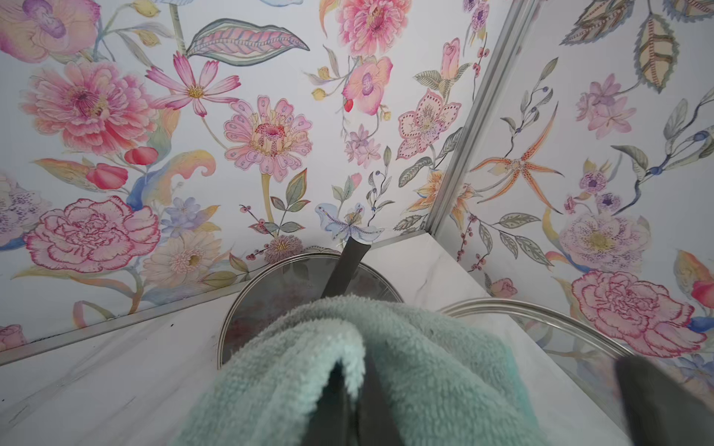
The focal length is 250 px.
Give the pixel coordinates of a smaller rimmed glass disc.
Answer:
(289,293)

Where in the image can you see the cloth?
[386,367]

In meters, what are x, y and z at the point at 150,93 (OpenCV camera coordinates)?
(-0.263, -0.151, 0.323)

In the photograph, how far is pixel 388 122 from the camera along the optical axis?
0.529 meters

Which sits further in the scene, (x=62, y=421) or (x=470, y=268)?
(x=470, y=268)

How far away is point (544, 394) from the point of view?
0.459 metres

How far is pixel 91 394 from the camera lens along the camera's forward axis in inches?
14.33

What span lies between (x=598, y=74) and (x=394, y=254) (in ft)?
1.687

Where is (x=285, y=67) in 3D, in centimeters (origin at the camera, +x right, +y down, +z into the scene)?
(-10.4, -21.4, 38.2)

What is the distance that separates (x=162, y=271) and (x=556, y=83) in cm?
82.0

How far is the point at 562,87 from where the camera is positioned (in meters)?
0.473

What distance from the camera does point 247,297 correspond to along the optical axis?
42.5 centimetres

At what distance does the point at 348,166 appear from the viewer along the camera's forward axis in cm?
54.7

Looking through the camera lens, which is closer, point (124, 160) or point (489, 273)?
point (124, 160)

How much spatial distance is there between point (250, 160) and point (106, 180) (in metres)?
0.194

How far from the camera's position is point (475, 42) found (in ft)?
1.676

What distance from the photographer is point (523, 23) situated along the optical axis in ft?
1.639

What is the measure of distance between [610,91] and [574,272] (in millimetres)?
313

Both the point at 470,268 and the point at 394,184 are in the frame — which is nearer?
the point at 394,184
